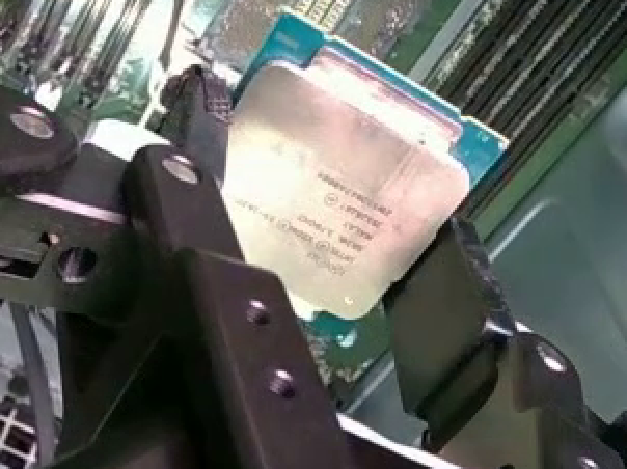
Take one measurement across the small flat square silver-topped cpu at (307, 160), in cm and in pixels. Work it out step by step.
Physical span ≈ 4.3 cm
Endpoints: (231, 113), (430, 237)
Apparent span = √((430 - 231)² + (237 - 113)²) = 234 px
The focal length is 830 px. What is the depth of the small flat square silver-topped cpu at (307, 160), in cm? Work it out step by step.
Depth = focal length × physical span / apparent span = 830 × 4.3 / 234 = 15.3 cm
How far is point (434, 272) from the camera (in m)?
0.152
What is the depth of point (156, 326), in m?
0.093
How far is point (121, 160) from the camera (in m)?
0.121
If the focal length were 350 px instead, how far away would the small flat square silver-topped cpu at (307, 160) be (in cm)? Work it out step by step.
Depth = focal length × physical span / apparent span = 350 × 4.3 / 234 = 6.4 cm
